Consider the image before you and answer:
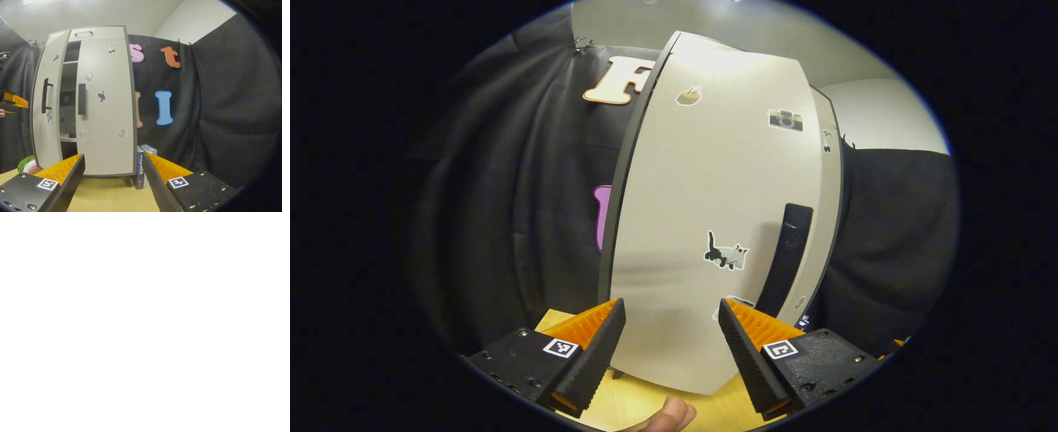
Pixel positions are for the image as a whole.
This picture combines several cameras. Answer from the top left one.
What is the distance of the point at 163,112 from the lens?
3.065 feet

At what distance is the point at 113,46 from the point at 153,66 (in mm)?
488

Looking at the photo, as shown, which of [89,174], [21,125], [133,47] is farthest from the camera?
[133,47]

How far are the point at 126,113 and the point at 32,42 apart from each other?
125.0 centimetres

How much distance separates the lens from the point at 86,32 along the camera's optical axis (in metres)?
0.51

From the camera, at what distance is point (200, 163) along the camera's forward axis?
3.248ft

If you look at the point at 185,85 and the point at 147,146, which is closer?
the point at 147,146

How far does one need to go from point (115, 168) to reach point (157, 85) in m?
0.76

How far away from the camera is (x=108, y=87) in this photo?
47.2 cm

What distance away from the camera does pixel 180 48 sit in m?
1.06

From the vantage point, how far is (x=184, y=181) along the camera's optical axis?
0.07m

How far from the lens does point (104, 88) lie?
46.7 cm

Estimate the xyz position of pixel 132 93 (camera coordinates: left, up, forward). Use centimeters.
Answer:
(3.7, 6.3, 50.1)

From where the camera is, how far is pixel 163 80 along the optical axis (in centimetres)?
95.0

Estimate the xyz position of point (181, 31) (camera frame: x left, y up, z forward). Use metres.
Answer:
(-0.690, 1.210, 1.277)

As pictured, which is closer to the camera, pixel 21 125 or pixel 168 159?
pixel 21 125

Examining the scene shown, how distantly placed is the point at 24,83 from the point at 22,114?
29.8 cm
